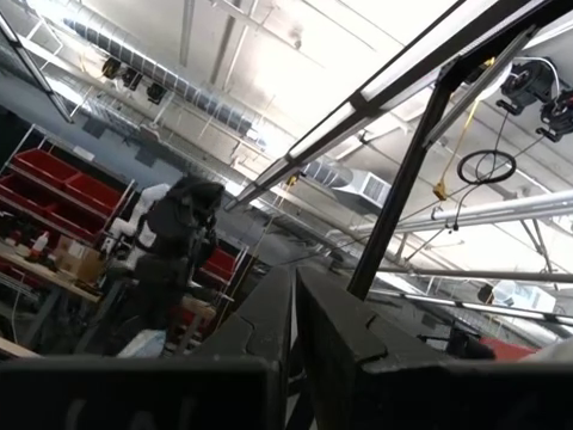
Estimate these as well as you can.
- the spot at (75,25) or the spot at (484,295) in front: The spot at (75,25)
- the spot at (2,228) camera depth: 2.76 m
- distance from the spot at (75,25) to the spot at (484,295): 4.51 m
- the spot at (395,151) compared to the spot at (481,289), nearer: The spot at (395,151)
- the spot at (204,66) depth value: 3.35 m
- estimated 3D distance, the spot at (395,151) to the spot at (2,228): 3.15 m
